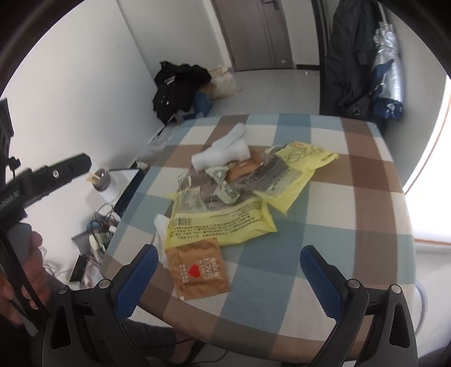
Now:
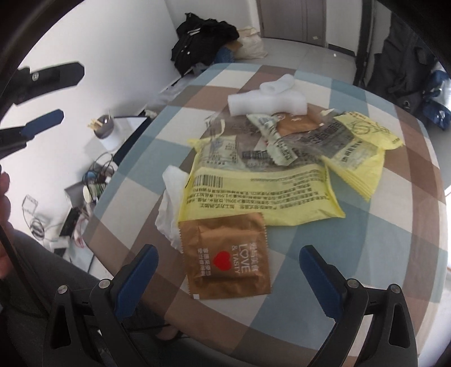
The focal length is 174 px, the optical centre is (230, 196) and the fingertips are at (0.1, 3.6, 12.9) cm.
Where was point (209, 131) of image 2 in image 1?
[181, 187]
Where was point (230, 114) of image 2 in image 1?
[195, 170]
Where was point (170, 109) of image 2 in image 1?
[154, 169]
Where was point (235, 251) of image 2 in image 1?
[202, 264]
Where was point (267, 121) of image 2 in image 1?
[217, 173]
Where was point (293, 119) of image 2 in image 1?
[241, 165]
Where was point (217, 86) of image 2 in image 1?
[187, 145]
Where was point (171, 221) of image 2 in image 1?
[162, 251]
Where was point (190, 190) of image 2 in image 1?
[171, 229]
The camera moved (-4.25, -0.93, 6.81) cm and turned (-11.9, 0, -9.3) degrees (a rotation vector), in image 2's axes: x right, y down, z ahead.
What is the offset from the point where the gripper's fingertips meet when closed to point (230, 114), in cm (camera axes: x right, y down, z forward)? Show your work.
Same point in image 1: (195, 170)
Lens distortion: small
Without the rotation = (195, 170) rotated by (11.9, 0, 9.3) degrees = (201, 126)
Parallax in x = 201 - 230 = -29 px
Pixels from centre = 201 - 230 = -29 px
Depth = (focal length * move right - pixels from centre * move ahead) / parallax = (174 * (-4.25) - (-29) * 6.81) / (-29) = (-739.5 - (-197.49)) / (-29) = -542.01 / (-29) = 18.7 cm
Right of the camera ≈ 0.0 cm
Down from the camera ≈ -9.5 cm
Offset = (right, down, depth) - fingertips = (0.0, -9.5, 18.7) - (0.1, 3.6, 12.9) = (-0.1, -13.1, 5.8) cm
Is that point where the fingertips would close? no
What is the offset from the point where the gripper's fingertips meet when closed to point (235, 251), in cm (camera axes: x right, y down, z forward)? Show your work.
Same point in image 1: (202, 264)
Lens distortion: too large to triangulate
Depth by eye ≈ 11.8 cm
Right of the camera ≈ 0.4 cm
Down from the camera ≈ 3.9 cm
Offset = (right, down, depth) - fingertips = (0.4, 3.9, 11.8) - (0.1, 3.6, 12.9) = (0.3, 0.3, -1.1) cm
Is that point where the fingertips would close? yes
